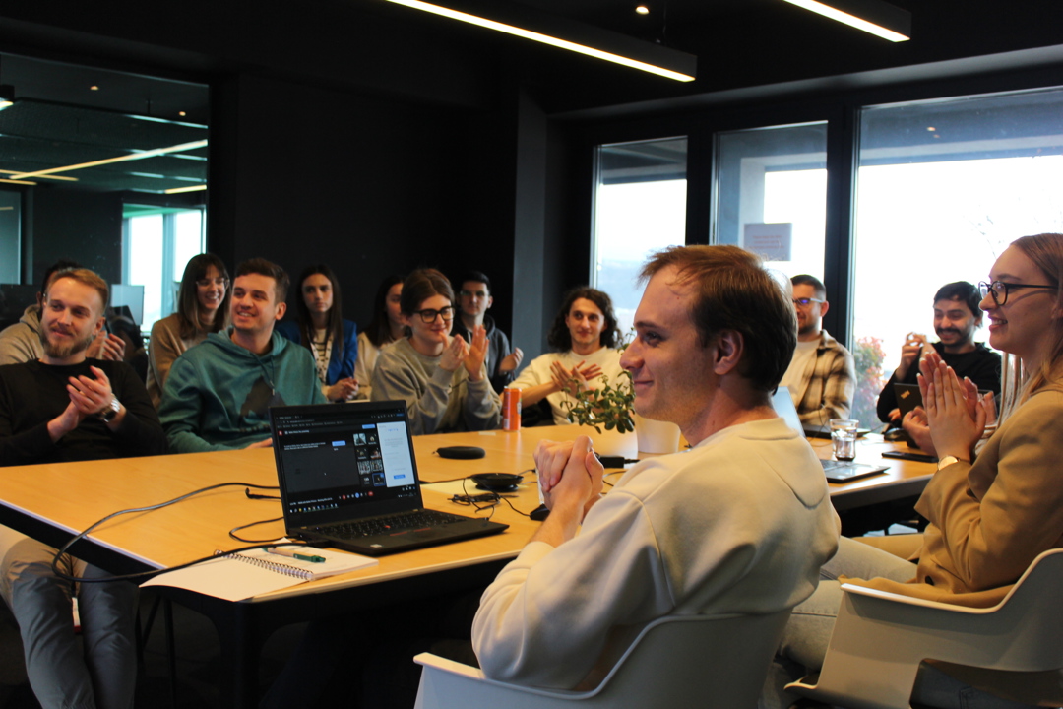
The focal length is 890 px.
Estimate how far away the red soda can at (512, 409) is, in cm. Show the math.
Edges: (511, 387), (511, 431)
Physical size across the line of sight ≈ 17.9 cm
Apparent size = 431 − 387 = 44 px
Depth = focal length × physical size ÷ apparent size = 890 × 17.9 ÷ 44 = 362.1 cm
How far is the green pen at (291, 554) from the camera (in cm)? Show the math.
Edges: (266, 548), (325, 561)
Physical size across the line of sight ≈ 11.2 cm
Apparent size = √((325 − 266)² + (561 − 548)²) = 60 px
Depth = focal length × physical size ÷ apparent size = 890 × 11.2 ÷ 60 = 166.1 cm
